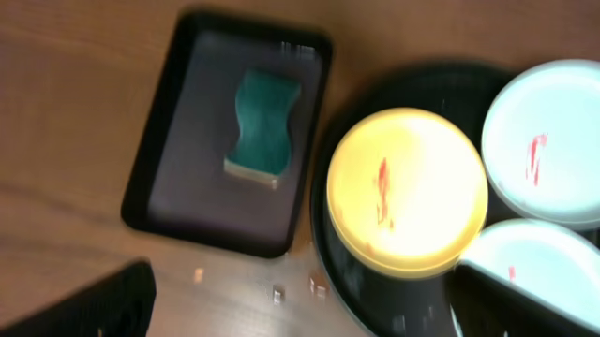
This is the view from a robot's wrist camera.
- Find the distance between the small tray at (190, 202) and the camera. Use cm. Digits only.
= 36.3
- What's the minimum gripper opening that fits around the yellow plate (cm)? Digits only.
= 18.3
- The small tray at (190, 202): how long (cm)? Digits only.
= 27.8
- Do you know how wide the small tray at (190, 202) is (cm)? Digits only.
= 18.7
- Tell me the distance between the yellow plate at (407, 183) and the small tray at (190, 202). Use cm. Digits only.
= 26.0
